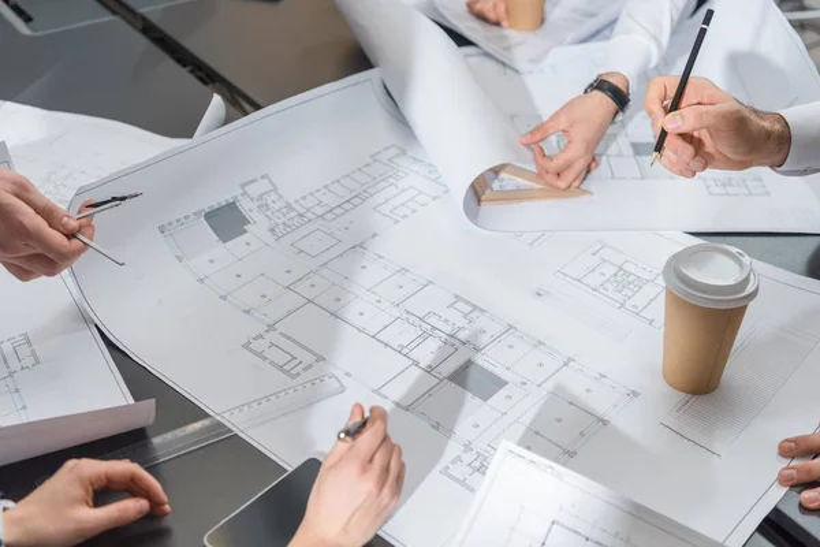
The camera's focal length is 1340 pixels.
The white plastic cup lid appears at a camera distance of 117 centimeters.
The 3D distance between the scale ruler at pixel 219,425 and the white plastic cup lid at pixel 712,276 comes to 46 centimeters.
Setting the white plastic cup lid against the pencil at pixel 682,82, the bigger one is the pencil.
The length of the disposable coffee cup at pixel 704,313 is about 13 centimeters.
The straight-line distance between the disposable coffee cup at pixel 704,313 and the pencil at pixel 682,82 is 30 centimeters.
